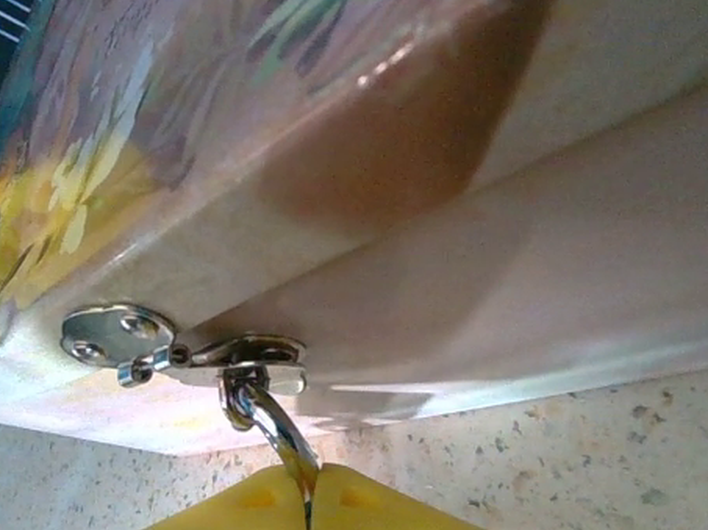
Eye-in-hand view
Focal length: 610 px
In this image, the depth of the spot at (546, 426) is roughly 4.5 inches.
In this image, the depth of the spot at (86, 249) is roughly 2.9 inches.
In this image, the depth of the spot at (629, 386) is roughly 4.2 inches.
In this image, the depth of the spot at (682, 438) is roughly 3.9 inches.
In this image, the depth of the spot at (97, 444) is roughly 9.8 inches.
In this image, the depth of the spot at (280, 504) is roughly 3.1 inches.
